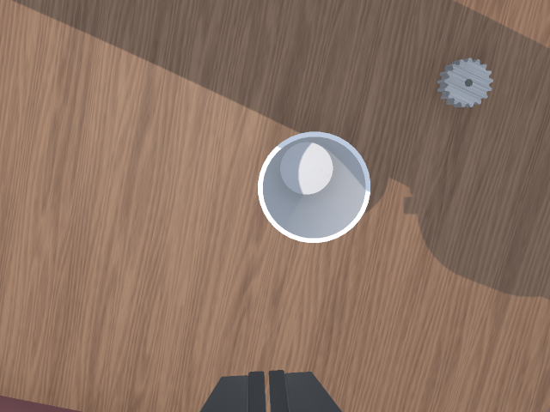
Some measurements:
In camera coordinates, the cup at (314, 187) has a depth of 45.1 cm.
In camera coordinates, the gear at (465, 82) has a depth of 43.4 cm.
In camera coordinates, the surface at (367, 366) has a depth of 48.2 cm.
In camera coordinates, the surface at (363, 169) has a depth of 33.8 cm.
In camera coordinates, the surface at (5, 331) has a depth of 48.1 cm.
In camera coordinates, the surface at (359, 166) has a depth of 34.4 cm.
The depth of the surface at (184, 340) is 48.0 cm.
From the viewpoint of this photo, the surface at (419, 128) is 44.5 cm away.
